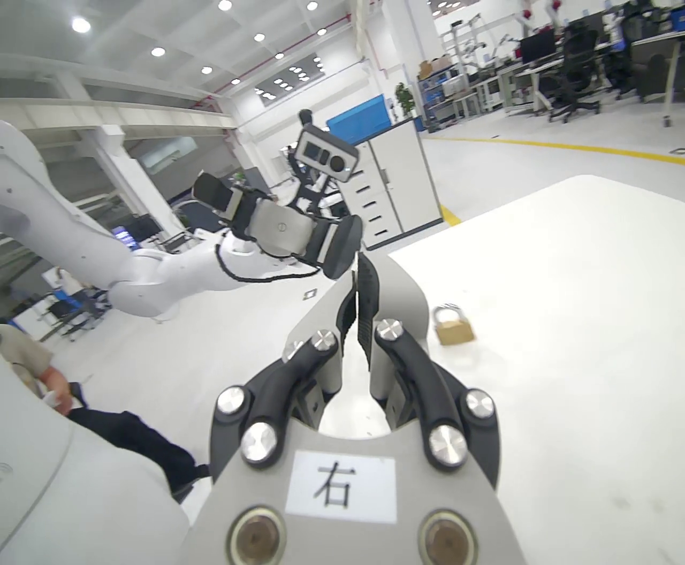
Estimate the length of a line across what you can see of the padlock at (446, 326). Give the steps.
True span: about 4.1 cm
Edge pixels: (435, 330), (467, 319)
Apparent span = sqrt((467 - 435)^2 + (330 - 319)^2) = 34 px
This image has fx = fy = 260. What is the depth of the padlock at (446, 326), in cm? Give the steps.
Depth = focal length * true span / apparent span = 260 * 4.1 / 34 = 31.4 cm
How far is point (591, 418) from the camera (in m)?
0.20
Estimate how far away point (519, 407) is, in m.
0.23
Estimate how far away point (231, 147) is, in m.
5.66
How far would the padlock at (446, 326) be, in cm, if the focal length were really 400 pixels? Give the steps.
Depth = focal length * true span / apparent span = 400 * 4.1 / 34 = 48.2 cm
